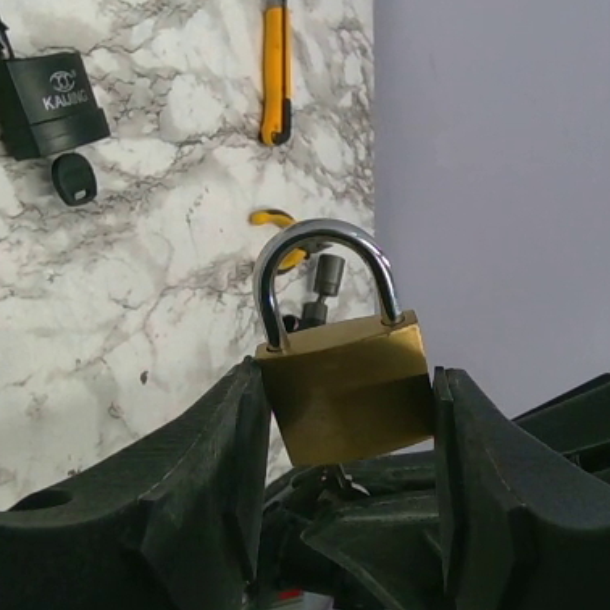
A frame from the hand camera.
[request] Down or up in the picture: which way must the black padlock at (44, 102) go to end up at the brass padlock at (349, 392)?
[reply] down
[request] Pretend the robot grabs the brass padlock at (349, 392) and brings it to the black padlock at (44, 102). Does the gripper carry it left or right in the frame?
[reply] left
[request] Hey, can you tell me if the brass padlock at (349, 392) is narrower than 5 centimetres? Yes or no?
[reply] yes
